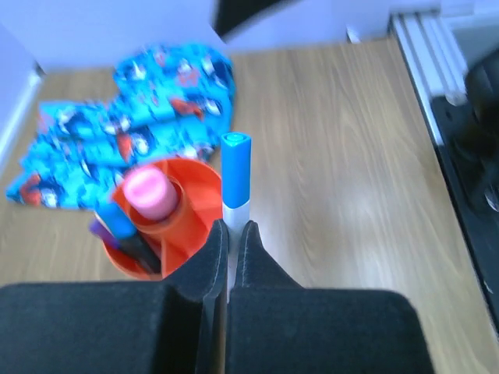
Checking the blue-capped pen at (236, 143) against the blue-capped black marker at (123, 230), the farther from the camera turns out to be the blue-capped black marker.
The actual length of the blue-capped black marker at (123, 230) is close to 8.9 centimeters.
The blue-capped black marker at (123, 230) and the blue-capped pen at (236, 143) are 22.3 centimeters apart.
